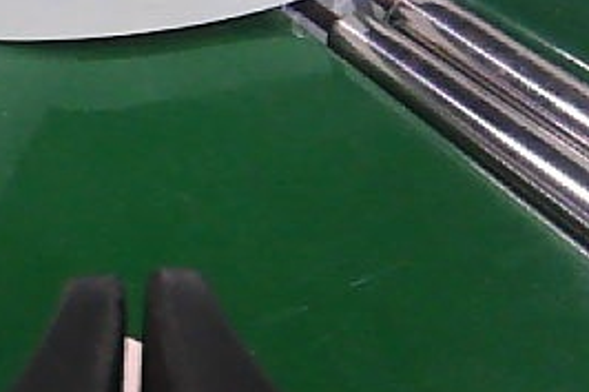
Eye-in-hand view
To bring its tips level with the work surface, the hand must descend 21.2 centimetres.
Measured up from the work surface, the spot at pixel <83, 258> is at 0.0 centimetres.
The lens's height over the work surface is 30.4 centimetres.
